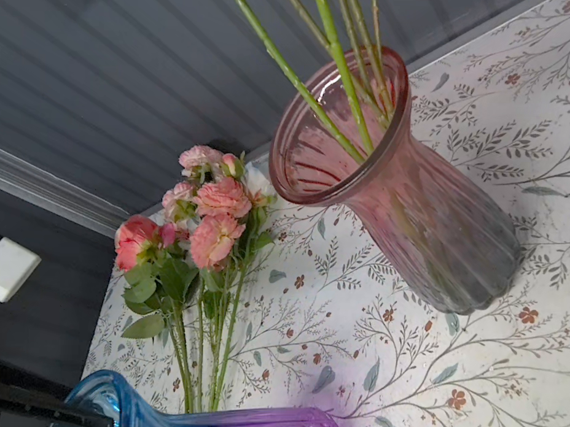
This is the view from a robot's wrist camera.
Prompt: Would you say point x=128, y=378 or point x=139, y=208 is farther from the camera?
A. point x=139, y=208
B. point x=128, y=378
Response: A. point x=139, y=208

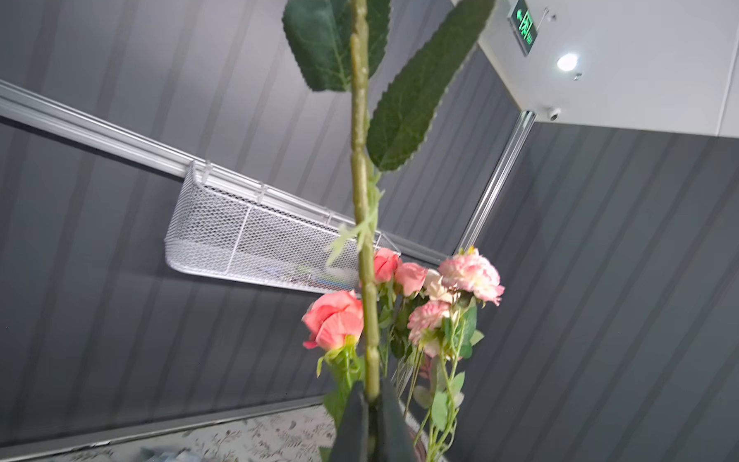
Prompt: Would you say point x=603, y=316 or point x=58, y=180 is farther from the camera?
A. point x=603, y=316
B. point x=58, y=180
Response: A. point x=603, y=316

